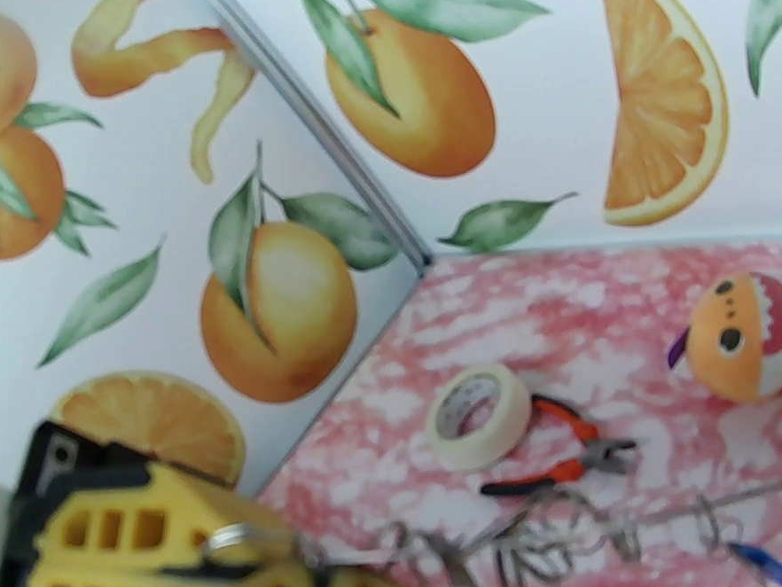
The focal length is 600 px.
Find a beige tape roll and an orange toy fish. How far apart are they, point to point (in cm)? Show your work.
Beige tape roll: at (490, 384), depth ≈ 61.6 cm
Orange toy fish: at (758, 330), depth ≈ 36.3 cm
Difference in the image plane ≈ 17.2 cm
Depth difference = 61.6 - 36.3 = 25.3 cm
Straight-line distance = √(difference in the image plane² + depth difference²) = √(17.2² + 25.3²) = 30.6 cm
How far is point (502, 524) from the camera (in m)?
0.507
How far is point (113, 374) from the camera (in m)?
0.771
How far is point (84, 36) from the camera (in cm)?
72.9
